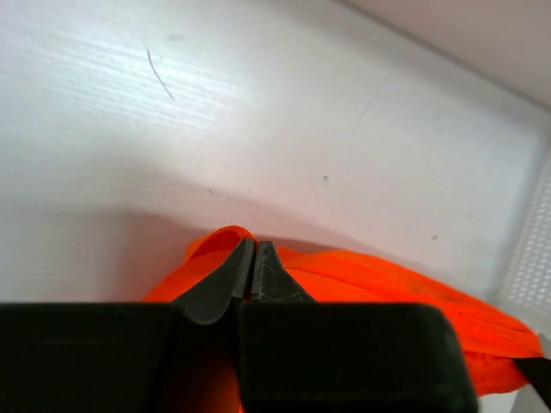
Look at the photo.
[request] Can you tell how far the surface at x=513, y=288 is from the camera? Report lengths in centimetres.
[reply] It's about 55.1 centimetres away.
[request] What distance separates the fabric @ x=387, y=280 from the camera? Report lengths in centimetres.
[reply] Around 35.0 centimetres.
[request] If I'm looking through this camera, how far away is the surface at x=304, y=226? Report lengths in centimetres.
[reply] Around 36.3 centimetres.
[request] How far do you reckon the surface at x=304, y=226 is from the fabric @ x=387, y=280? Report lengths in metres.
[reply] Around 0.102 metres, point to point.
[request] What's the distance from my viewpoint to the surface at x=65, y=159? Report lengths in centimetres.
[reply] The camera is 25.6 centimetres from the surface at x=65, y=159.
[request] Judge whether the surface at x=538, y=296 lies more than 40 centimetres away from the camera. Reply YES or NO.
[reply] YES.
